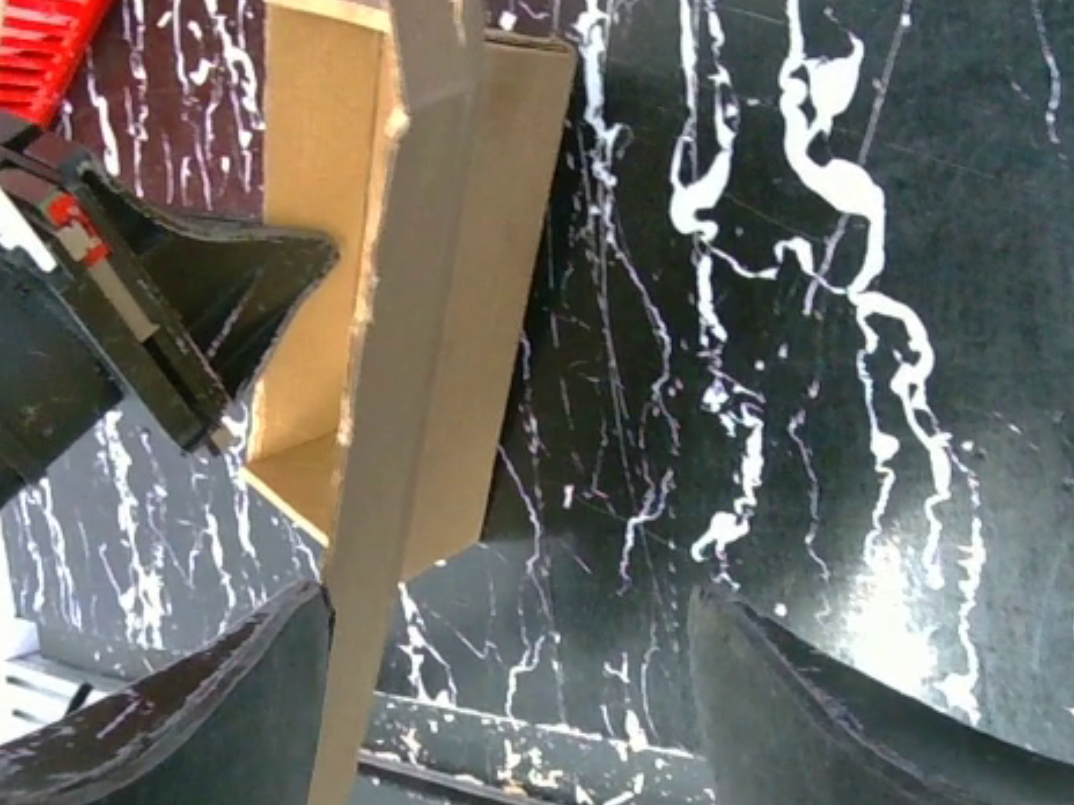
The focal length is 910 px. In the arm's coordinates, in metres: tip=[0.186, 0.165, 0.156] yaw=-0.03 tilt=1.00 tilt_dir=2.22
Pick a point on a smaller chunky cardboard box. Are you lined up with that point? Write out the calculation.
Smaller chunky cardboard box: at (336, 100)
Where the gripper would land if lowered straight down: (877, 503)
Gap right in the image ≈ -0.175 m
Gap up in the image ≈ 0.130 m
Image right, in the arm's axes = (cos(yaw), sin(yaw)) = (cos(-0.03), sin(-0.03)) = (1.000, -0.030)
Image up, in the arm's axes = (-sin(yaw), cos(yaw)) = (0.030, 1.000)
Move = gap right × image right + gap up × image up = -0.175 × (1.000, -0.030) + 0.130 × (0.030, 1.000) = (-0.171, 0.135) m
Target = tip + move = (0.186, 0.165) + (-0.171, 0.135) = (0.015, 0.300) m
Length of the move = √((-0.171)² + 0.135²) = 0.218 m
Lined up (within 0.02 m)? 0.218 ≥ 0.02, so no
